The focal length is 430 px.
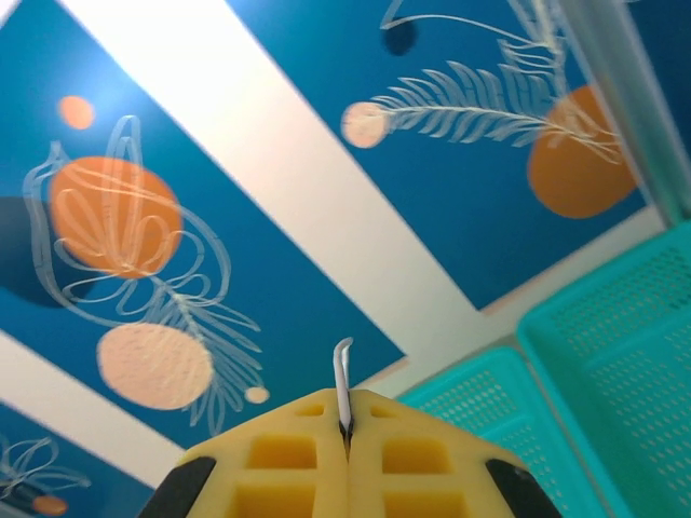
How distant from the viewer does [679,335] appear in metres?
0.516

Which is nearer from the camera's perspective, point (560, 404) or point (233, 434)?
point (233, 434)

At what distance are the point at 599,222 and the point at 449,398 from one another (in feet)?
0.998

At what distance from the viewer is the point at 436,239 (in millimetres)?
542

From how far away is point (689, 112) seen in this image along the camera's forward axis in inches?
16.20

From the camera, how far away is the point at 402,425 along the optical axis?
0.243ft

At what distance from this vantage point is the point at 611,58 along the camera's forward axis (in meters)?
0.429

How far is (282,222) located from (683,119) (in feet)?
1.449

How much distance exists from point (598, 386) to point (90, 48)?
2.314 feet

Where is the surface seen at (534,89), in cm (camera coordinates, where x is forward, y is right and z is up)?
(45.8, 20.9, 18.5)

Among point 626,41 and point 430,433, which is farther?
point 626,41

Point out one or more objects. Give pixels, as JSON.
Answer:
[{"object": "white wire", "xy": [343, 373]}]

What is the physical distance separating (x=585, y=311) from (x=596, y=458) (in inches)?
8.35

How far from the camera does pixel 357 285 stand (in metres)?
0.572

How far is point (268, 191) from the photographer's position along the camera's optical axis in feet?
1.663

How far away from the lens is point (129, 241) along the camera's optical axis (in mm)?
533

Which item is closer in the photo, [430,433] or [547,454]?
[430,433]

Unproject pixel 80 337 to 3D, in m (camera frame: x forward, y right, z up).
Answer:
(0.605, -0.378, -0.112)
